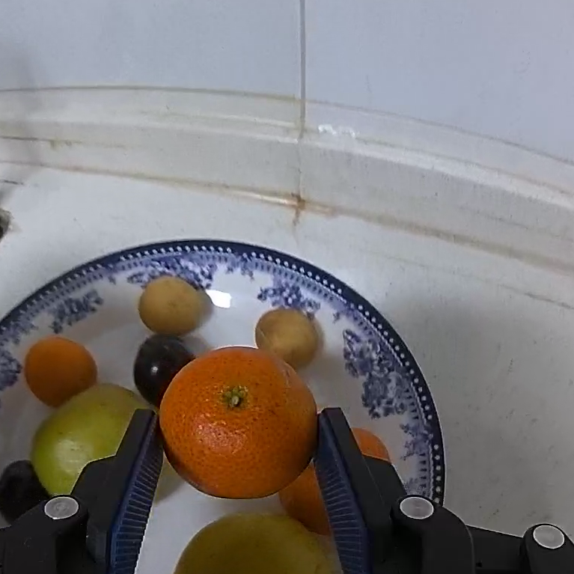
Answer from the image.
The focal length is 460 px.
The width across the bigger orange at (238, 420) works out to 3.8 cm.
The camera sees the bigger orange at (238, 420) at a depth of 10.2 cm.
